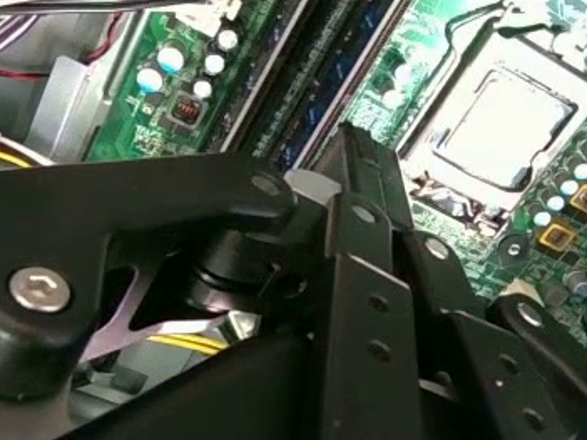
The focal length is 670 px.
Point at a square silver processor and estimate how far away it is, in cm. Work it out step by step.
Pixel: (499, 122)
Opposite edges: (448, 188), (551, 54)
Apparent span = √((551 − 448)² + (188 − 54)²) = 169 px
True span ≈ 5.5 cm
Distance = focal length × true span / apparent span = 670 × 5.5 / 169 = 21.8 cm
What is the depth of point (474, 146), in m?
0.224
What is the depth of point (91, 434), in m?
0.066
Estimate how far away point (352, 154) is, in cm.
15.4
